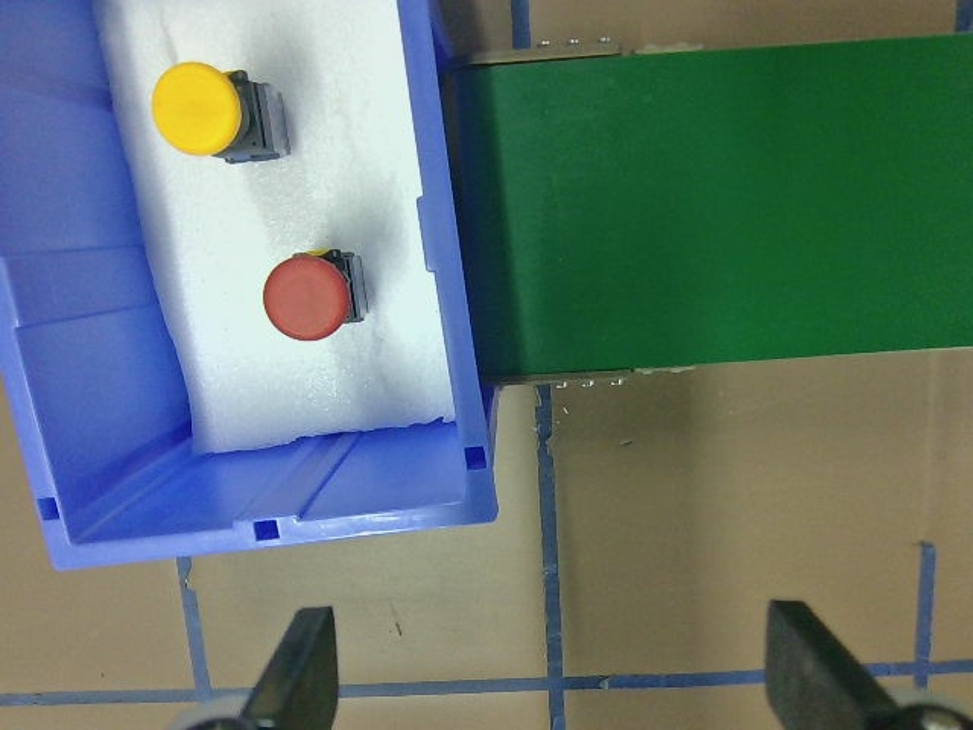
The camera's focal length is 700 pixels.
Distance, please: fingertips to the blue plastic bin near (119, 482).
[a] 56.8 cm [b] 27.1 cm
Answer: b
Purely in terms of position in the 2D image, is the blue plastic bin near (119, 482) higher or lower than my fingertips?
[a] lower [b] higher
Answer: b
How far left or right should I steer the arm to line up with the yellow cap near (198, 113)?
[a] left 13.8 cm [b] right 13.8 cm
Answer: a
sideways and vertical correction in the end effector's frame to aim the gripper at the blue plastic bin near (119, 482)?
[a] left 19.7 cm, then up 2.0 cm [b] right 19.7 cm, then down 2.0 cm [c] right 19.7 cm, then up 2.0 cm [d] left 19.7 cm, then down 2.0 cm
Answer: d
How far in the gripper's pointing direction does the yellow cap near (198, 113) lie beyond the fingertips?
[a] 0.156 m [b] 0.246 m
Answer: a
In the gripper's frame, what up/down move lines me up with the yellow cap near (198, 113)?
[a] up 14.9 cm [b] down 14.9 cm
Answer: a
